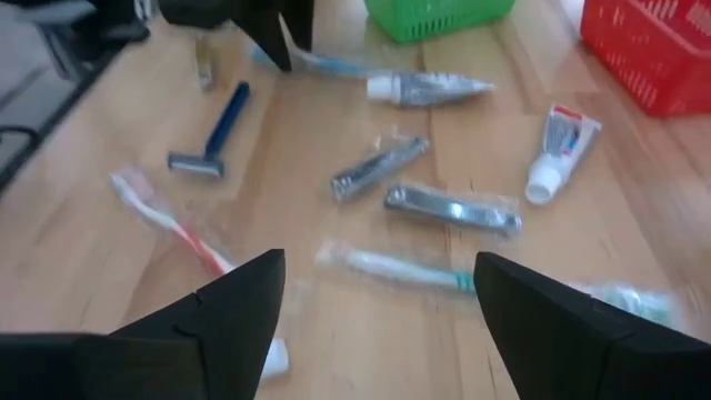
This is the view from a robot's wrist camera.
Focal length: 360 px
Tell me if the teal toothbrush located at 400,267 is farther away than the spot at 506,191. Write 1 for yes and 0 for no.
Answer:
0
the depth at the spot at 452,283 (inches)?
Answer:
7.5
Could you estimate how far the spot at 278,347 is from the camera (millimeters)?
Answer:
173
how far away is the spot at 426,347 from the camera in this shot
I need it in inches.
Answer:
6.9
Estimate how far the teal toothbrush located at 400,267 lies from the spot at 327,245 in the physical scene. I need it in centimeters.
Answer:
4.8
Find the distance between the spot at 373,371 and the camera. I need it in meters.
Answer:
0.172
